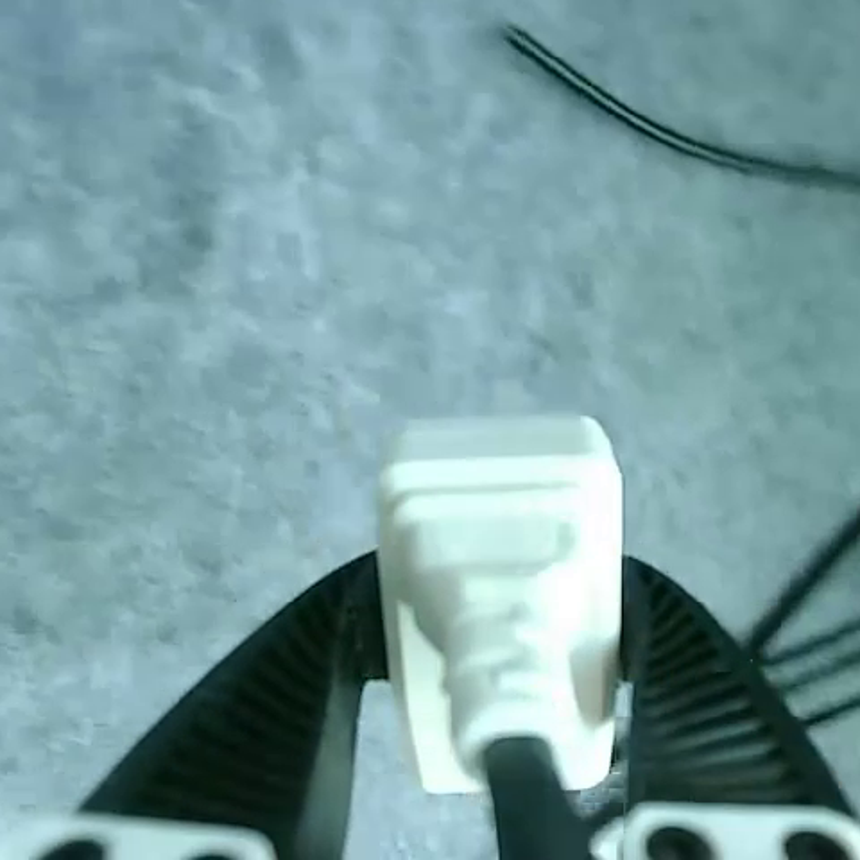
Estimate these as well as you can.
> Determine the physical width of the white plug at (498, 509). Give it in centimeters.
I'd say 3.2 cm.
